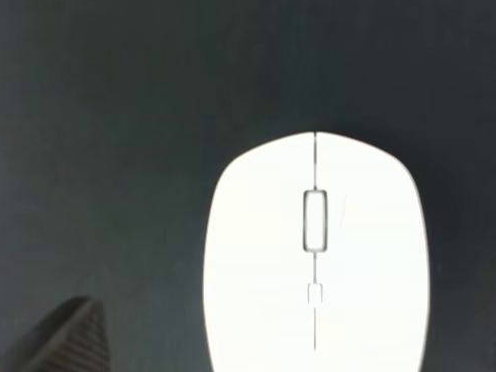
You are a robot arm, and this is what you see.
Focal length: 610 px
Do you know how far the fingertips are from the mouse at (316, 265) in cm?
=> 3.8 cm
